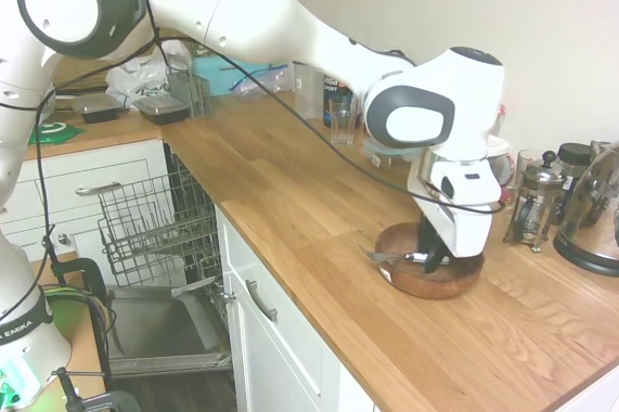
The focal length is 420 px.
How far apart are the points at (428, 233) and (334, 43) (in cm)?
33.2
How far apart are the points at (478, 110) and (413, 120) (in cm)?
8.2
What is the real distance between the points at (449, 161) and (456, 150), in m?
0.017
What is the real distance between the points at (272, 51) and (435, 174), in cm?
26.9
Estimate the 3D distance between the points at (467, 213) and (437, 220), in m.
0.080
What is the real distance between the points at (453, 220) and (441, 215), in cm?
3.1
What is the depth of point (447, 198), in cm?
56.8
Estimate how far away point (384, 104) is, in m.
0.516
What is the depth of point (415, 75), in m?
0.517
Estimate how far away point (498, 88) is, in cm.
51.1
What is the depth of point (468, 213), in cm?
54.4
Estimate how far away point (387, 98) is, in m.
0.513
